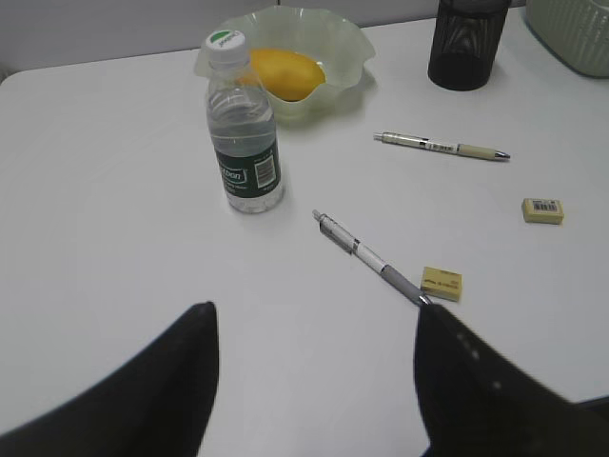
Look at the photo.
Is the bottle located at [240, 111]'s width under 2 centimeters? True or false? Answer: False
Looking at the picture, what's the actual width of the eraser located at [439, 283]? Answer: 3.2 centimeters
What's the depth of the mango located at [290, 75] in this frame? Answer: 55.9 centimeters
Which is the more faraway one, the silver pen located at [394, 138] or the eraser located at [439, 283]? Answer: The silver pen
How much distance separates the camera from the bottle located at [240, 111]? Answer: 38.1 centimeters
